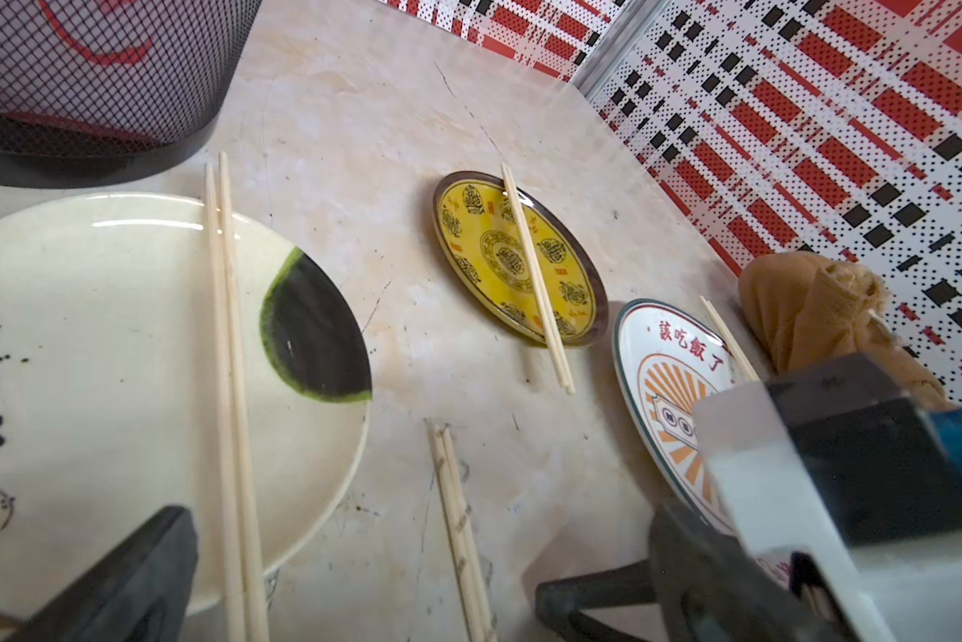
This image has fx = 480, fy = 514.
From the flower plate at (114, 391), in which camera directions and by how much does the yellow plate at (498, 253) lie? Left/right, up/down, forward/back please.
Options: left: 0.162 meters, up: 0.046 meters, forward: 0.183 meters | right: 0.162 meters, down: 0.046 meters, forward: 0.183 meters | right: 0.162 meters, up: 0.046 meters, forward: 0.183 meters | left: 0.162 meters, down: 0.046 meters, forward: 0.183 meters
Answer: right: 0.162 meters, up: 0.046 meters, forward: 0.183 meters
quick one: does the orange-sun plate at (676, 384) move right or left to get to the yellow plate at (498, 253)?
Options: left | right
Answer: left
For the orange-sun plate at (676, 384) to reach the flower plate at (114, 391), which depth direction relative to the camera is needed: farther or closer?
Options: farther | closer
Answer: closer
